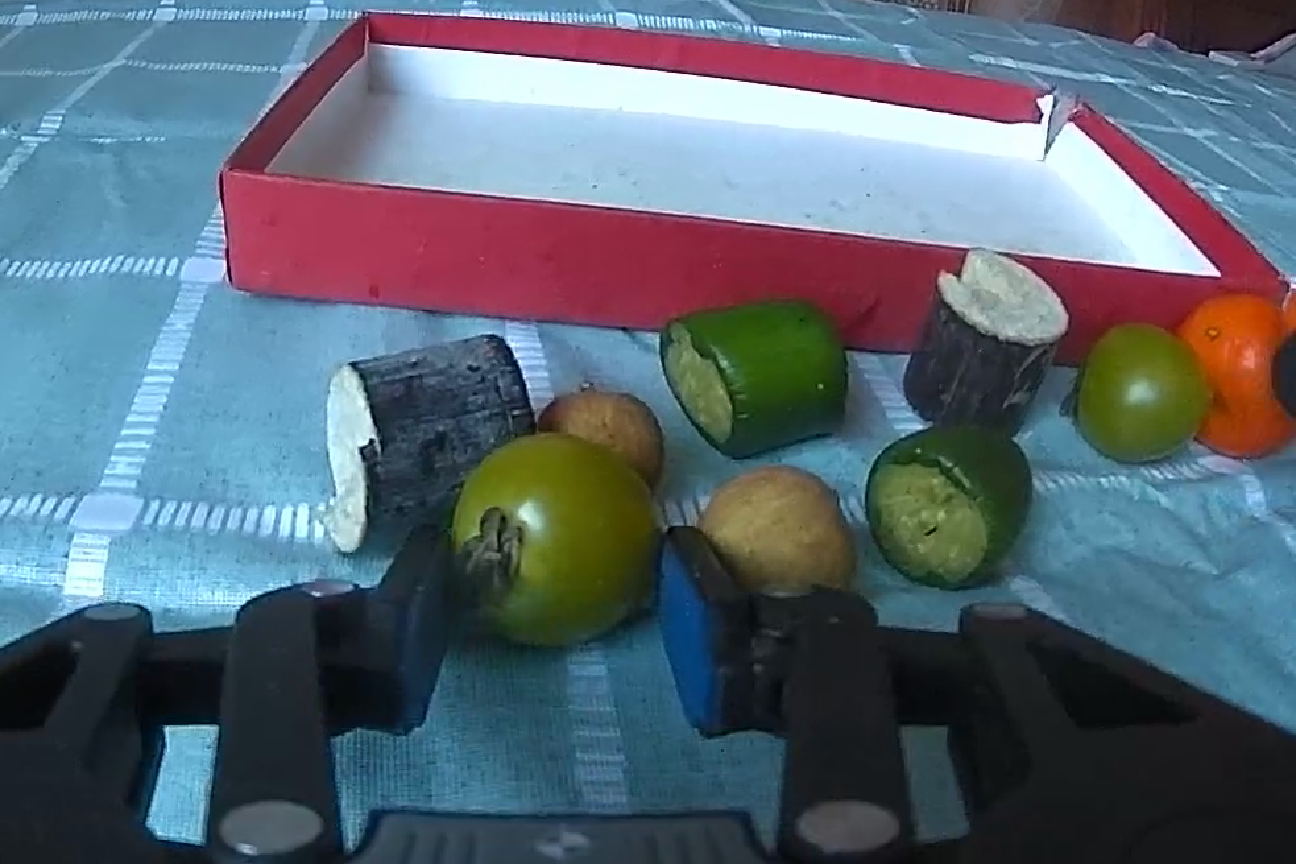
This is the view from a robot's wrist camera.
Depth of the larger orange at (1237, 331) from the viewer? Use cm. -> 20.9 centimetres
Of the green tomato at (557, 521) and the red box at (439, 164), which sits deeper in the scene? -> The red box
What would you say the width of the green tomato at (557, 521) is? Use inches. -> 1.2 inches
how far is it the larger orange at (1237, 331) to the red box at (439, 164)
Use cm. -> 25.7 centimetres
